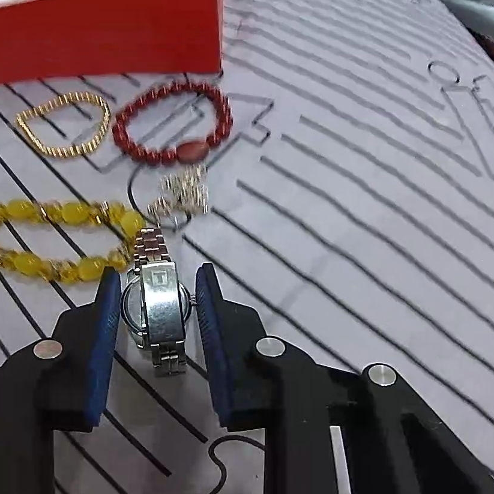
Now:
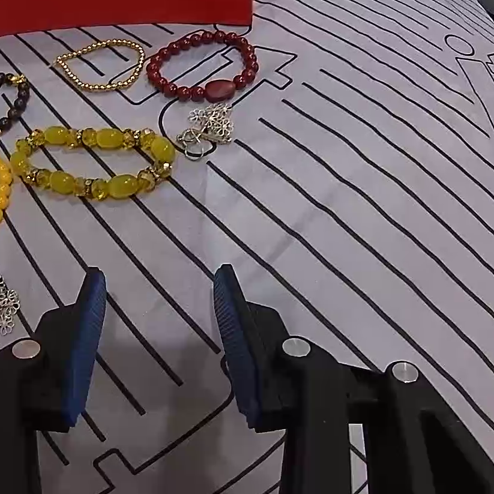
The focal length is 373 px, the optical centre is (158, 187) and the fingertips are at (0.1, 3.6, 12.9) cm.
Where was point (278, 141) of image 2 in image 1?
[258, 206]
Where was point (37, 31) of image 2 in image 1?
out of view
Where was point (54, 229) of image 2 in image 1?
[25, 317]
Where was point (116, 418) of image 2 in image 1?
out of view
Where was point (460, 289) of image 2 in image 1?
[456, 348]
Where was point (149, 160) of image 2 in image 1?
[119, 236]
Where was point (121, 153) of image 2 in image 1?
[89, 229]
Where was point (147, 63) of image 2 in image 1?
[112, 122]
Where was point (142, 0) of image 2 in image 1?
[106, 48]
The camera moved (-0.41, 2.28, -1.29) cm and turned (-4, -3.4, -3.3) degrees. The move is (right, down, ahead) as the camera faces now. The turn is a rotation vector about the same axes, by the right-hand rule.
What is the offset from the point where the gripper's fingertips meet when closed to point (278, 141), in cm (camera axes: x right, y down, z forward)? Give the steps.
Same point in image 1: (258, 206)
Lens distortion: small
With the camera's turn undone = (258, 206) rotated by (4, 3.4, 3.3) degrees = (281, 187)
Disparity in y = 187 − 141 = 46 px
Pixels from centre = 187 − 187 = 0 px
Depth = (focal length × move down − pixels from centre × move ahead) / disparity = (373 × 2.28 − 0 × (-1.29)) / 46 = (850.44 − 0) / 46 = 850.44 / 46 = 18.5 cm
Right of the camera ≈ 6.2 cm
Down from the camera ≈ -2.4 cm
Offset = (right, down, depth) − fingertips = (6.2, -2.4, 18.5) − (0.1, 3.6, 12.9) = (6.1, -6.0, 5.6) cm
If I closed now, would that point be between the fingertips? no
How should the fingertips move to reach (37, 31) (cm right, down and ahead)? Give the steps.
Same point in image 1: out of view, so can't triangulate
Estimated depth ≈ 26.5 cm
Right of the camera ≈ -9.6 cm
Down from the camera ≈ -12.3 cm
Offset = (right, down, depth) − fingertips = (-9.6, -12.3, 26.5) − (0.1, 3.6, 12.9) = (-9.7, -15.9, 13.6) cm
If I closed now, would that point be between the fingertips? no
